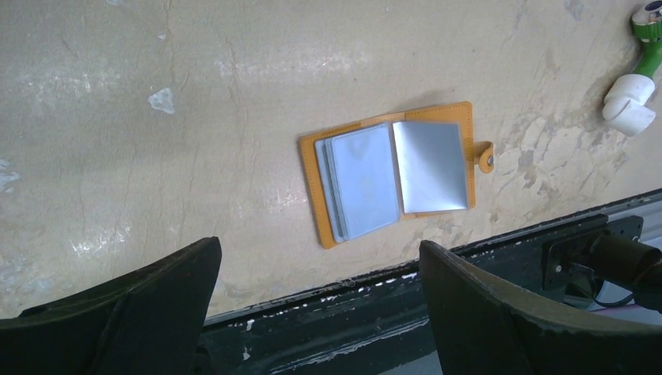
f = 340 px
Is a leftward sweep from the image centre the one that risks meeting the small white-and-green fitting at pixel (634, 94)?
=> no
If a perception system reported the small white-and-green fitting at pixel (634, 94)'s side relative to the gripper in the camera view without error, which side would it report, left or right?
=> right
